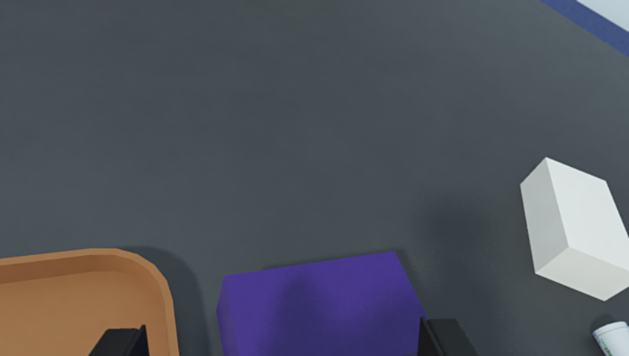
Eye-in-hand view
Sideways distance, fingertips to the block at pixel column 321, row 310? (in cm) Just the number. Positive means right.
1.4
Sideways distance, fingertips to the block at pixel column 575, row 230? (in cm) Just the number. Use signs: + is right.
20.3
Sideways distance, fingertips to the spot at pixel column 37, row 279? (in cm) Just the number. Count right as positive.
-12.4
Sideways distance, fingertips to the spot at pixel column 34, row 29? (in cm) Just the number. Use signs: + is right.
-21.0
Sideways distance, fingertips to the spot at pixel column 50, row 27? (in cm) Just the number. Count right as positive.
-20.1
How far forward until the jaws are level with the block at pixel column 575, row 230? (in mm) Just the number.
181
